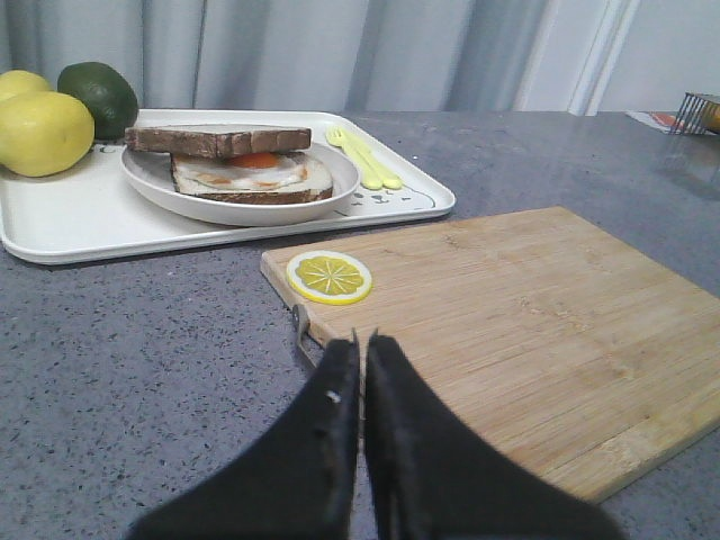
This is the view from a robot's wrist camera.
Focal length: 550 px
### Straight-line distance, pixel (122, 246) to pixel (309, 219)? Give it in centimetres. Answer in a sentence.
I'd say 13.9 cm.

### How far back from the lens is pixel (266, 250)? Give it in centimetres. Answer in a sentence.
It's 41.6 cm away.

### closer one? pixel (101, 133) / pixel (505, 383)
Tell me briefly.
Should be pixel (505, 383).

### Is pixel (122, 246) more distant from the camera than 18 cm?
Yes.

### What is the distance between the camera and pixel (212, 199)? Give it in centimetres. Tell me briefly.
41.7 cm from the camera.

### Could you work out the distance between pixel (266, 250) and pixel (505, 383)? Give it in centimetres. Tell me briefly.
About 19.9 cm.

